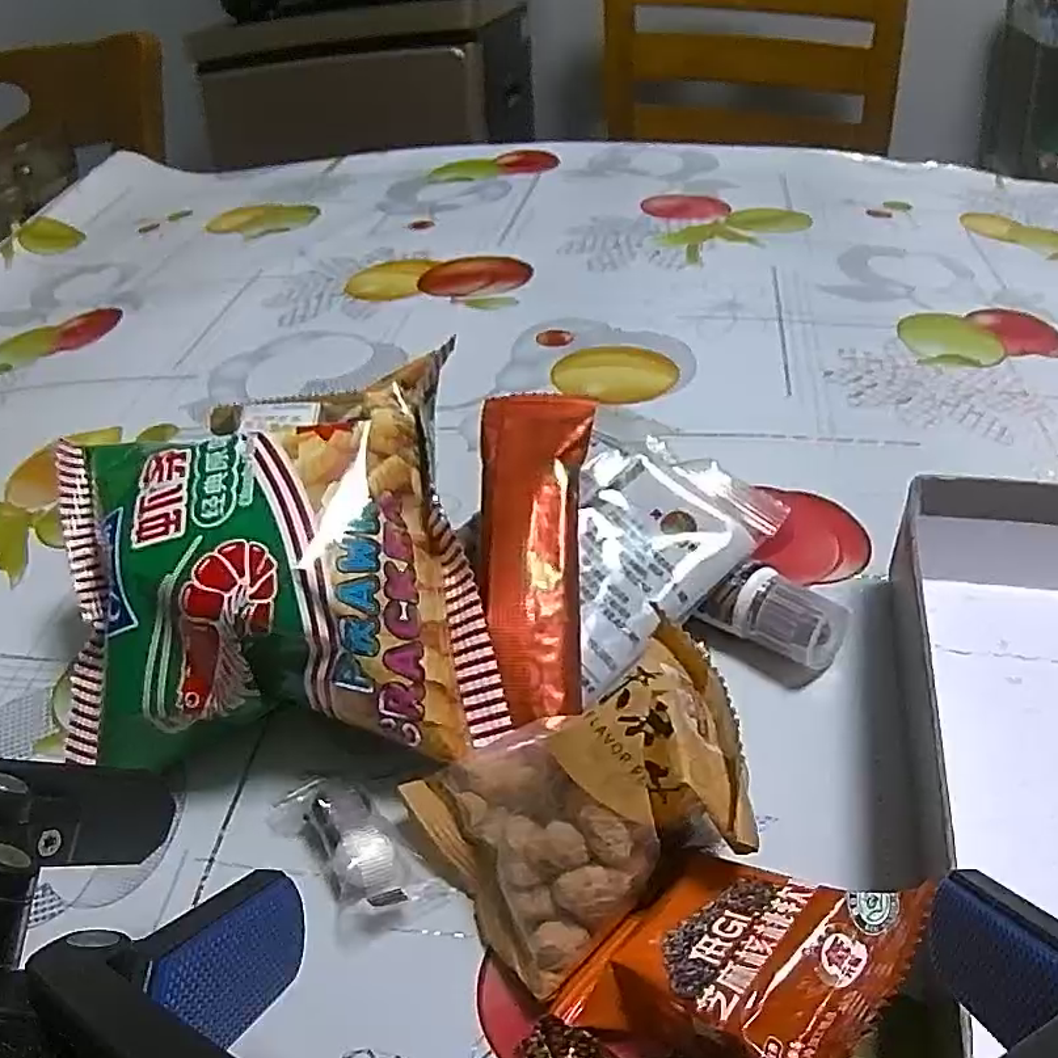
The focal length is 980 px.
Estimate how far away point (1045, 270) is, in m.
0.512
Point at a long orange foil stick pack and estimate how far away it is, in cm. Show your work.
Position in the image: (536, 441)
Edges: (480, 559), (577, 560)
Apparent size = sqrt((577 - 480)**2 + (560 - 559)**2) = 97 px
Physical size ~ 2.6 cm
Distance from the camera = focal length * physical size / apparent size = 980 * 2.6 / 97 = 26.3 cm
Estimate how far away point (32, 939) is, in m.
0.210
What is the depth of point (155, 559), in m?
0.221
